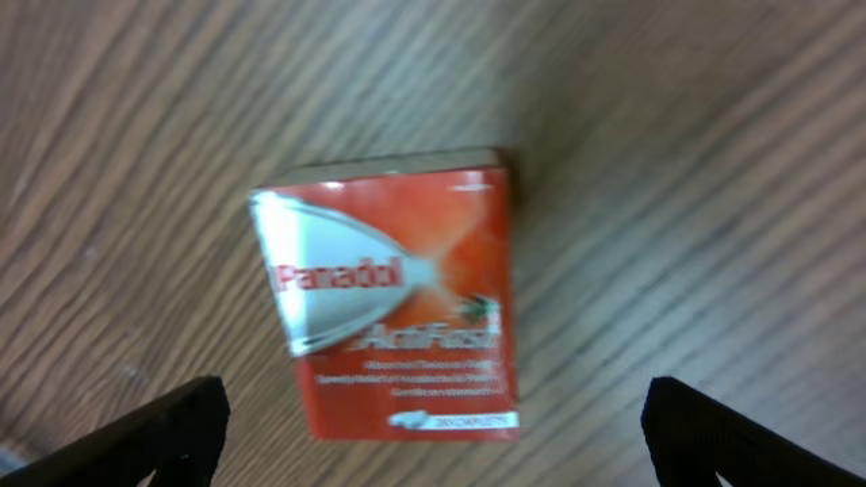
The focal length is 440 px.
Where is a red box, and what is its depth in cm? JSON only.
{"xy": [394, 311], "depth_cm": 12.7}
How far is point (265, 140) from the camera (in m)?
0.147
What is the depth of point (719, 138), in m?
0.131
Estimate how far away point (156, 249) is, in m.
0.167
